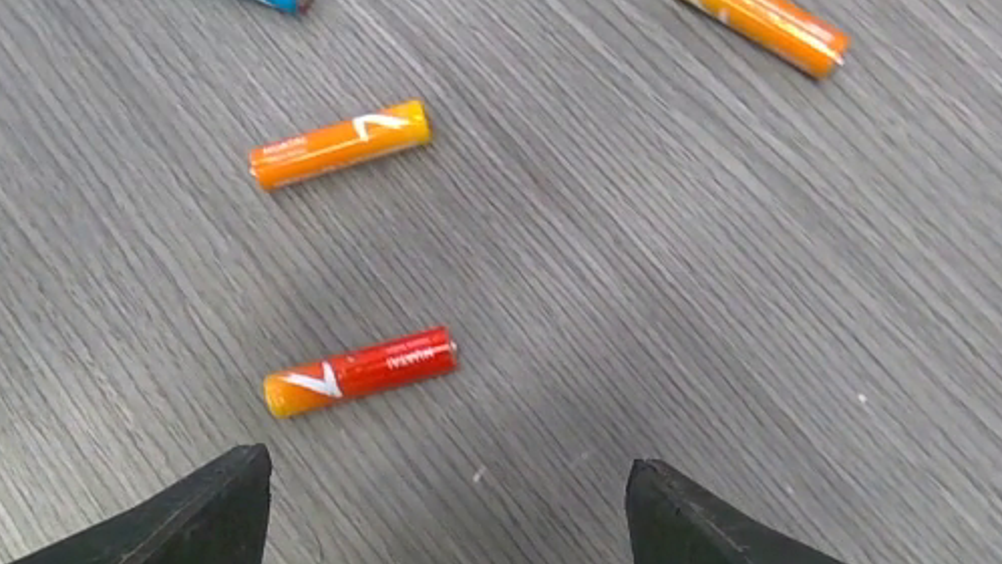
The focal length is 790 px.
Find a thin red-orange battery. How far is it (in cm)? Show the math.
Location: (419, 357)
Edges: (265, 399), (455, 346)
Size in pixels = √((455 − 265)² + (399 − 346)²) = 197 px
Real size ≈ 4.4 cm
Distance from the camera = focal length × real size ÷ size in pixels = 790 × 4.4 ÷ 197 = 17.6 cm
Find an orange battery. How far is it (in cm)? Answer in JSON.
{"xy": [753, 11], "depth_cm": 17.9}
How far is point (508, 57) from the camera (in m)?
0.192
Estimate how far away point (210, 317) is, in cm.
18.8
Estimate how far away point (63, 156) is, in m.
0.200
